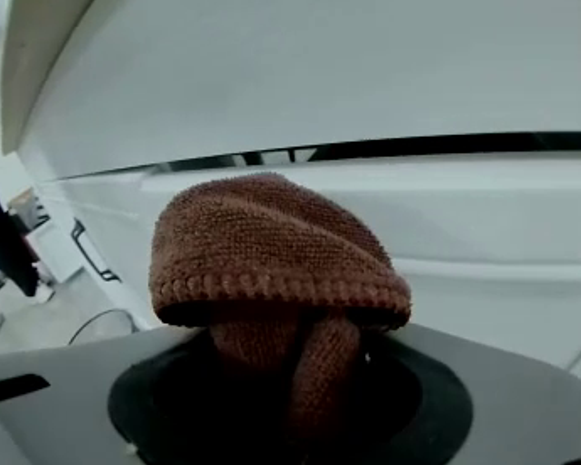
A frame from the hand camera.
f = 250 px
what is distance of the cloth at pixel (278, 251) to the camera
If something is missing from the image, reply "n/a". The cloth at pixel (278, 251) sits 6.8 cm from the camera.
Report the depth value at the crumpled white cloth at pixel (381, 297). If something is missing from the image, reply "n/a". n/a
